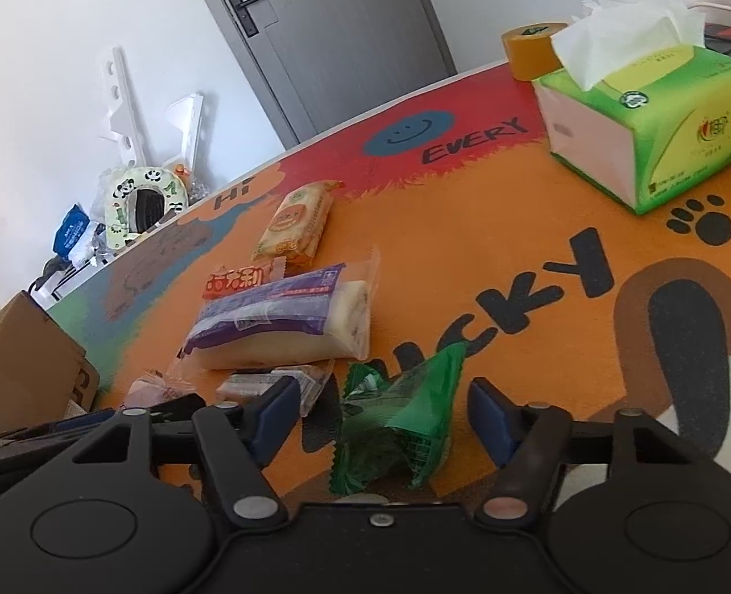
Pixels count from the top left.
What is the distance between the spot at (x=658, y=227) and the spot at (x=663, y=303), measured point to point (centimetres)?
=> That's roughly 5.3 cm.
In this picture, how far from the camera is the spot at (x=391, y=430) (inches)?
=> 4.7 in or so.
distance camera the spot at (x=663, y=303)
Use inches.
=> Close to 5.9 in.
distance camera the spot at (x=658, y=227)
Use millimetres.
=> The camera is 178 mm from the spot at (x=658, y=227).
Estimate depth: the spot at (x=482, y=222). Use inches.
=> The camera is 9.5 in from the spot at (x=482, y=222).
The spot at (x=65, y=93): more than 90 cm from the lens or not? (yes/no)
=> yes
